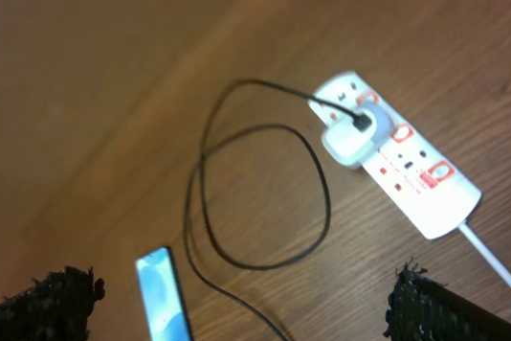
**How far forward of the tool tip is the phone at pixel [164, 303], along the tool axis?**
271 millimeters

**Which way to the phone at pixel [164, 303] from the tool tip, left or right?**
left

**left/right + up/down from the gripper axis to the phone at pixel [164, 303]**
125 millimeters to the left, 305 millimeters down

